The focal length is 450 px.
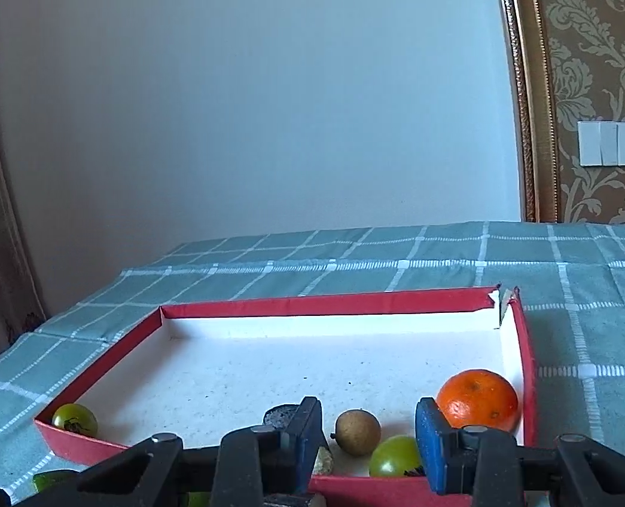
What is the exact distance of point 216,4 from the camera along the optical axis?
0.839m

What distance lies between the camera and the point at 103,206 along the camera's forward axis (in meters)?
0.999

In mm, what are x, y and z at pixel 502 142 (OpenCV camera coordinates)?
(370, -230, 817)

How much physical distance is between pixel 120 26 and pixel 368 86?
0.596m

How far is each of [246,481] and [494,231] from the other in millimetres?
573

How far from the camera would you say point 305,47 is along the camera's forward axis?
32.88 inches

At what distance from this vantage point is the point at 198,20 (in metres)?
0.855

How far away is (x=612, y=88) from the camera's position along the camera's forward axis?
68.9 centimetres

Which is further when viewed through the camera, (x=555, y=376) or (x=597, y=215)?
(x=597, y=215)

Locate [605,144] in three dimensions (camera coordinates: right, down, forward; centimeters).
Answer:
(55.8, -23.1, 71.9)

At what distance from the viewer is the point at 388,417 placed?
0.258 meters

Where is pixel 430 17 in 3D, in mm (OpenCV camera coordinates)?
(213, -470, 769)

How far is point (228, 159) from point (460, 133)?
476 mm

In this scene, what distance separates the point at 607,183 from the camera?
29.18 inches

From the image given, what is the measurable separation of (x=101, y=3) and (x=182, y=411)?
100.8 centimetres

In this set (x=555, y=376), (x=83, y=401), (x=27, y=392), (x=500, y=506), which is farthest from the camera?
(x=27, y=392)

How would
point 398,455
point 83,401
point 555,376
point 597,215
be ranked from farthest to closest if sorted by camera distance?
point 597,215
point 83,401
point 555,376
point 398,455

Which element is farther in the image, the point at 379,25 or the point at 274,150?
the point at 274,150

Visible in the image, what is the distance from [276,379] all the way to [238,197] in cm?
67.2

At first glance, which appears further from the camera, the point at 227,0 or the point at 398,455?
the point at 227,0

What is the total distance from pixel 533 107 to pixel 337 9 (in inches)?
16.68

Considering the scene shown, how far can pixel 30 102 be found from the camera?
94.3 cm

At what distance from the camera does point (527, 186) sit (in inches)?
30.04
